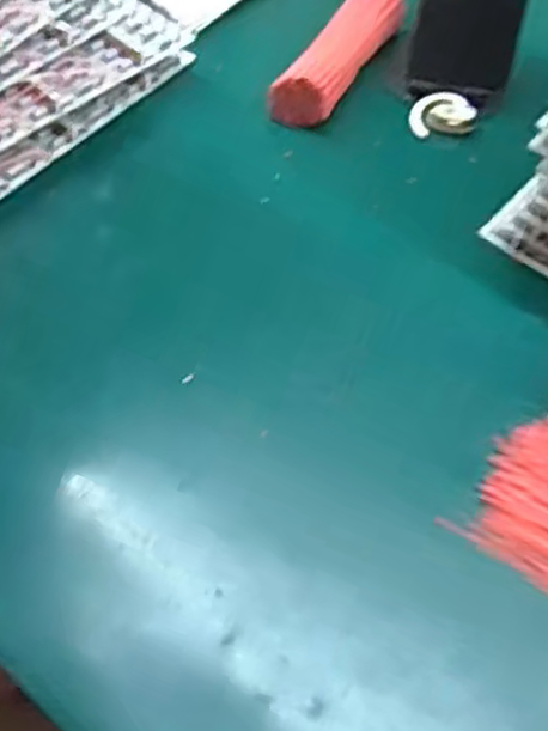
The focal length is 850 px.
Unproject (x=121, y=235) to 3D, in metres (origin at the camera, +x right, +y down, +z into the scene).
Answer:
(-0.096, -0.082, 0.527)

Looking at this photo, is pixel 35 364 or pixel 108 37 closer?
pixel 35 364

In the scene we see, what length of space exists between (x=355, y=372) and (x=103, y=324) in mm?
149

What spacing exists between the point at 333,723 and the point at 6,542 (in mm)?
176

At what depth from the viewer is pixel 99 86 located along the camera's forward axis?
22.24 inches

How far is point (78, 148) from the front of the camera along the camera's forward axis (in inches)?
22.36

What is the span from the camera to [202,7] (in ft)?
2.105

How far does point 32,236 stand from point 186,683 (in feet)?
0.942

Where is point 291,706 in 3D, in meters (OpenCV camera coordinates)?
(0.007, 0.151, 0.380)

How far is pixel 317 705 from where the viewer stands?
382 millimetres

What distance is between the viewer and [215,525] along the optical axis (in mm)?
427

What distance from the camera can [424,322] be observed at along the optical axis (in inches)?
19.97

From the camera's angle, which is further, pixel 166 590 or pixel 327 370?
pixel 327 370

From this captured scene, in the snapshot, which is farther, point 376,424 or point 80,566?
point 376,424

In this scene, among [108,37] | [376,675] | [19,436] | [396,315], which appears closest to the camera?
[376,675]

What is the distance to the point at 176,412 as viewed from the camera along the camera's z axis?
464 mm

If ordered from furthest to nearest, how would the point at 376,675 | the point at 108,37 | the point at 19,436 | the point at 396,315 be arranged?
1. the point at 108,37
2. the point at 396,315
3. the point at 19,436
4. the point at 376,675

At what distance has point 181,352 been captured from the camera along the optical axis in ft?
1.593

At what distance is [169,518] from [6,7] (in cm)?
35.3

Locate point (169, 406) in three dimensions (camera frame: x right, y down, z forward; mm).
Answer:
(-58, 22, 466)

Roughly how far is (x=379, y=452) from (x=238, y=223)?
0.180m

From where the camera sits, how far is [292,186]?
568 millimetres

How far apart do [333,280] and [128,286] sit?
0.126 m
